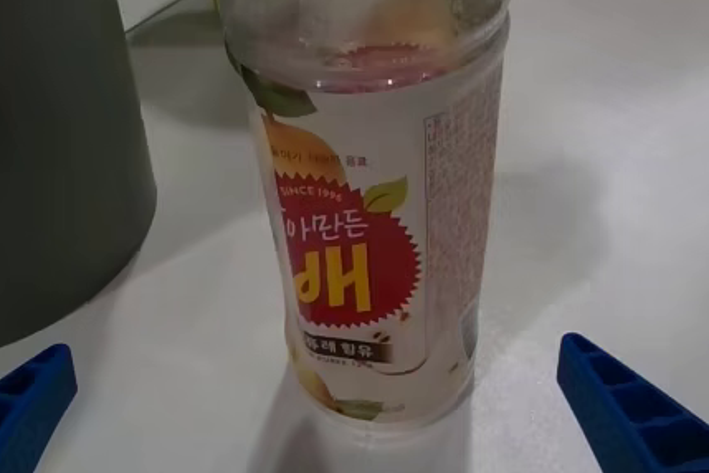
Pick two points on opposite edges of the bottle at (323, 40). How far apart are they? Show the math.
Actual span ≈ 6.2 cm
Opposite edges: (225, 40), (504, 40)
Span in the image = 504 - 225 = 279 px
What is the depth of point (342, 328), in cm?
18.9
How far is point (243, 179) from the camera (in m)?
0.329
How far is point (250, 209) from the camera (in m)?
0.312
